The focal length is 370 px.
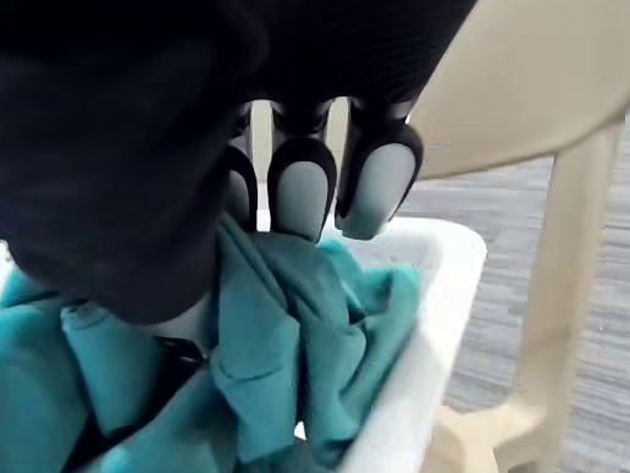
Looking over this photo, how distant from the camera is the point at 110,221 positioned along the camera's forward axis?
5.3cm

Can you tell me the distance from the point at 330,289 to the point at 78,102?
63mm

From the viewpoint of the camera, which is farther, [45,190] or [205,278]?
[205,278]

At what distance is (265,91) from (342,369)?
64 mm

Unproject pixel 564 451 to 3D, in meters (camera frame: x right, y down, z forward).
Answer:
(0.413, 0.358, 0.625)

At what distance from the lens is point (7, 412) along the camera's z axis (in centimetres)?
6.7

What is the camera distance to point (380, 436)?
92 mm

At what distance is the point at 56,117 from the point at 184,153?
0.017 metres

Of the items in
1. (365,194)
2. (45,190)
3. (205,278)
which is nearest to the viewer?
(45,190)

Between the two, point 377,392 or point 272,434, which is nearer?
point 272,434

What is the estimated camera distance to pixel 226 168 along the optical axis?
70 millimetres

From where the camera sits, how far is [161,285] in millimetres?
65

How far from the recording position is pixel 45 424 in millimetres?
70

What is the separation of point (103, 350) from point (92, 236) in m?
0.031

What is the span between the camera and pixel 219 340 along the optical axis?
0.248 ft

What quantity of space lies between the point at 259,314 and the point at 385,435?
0.156 ft

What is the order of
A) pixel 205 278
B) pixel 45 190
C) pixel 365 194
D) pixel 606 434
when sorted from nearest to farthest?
pixel 45 190, pixel 205 278, pixel 365 194, pixel 606 434

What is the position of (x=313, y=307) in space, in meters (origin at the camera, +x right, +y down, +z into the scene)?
(-0.001, 0.017, 0.086)

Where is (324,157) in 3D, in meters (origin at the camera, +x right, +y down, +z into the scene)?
(0.002, -0.020, 0.096)

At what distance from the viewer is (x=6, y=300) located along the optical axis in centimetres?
8.0

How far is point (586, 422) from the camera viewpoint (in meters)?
0.672

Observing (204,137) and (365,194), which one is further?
(365,194)

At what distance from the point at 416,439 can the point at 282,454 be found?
36mm
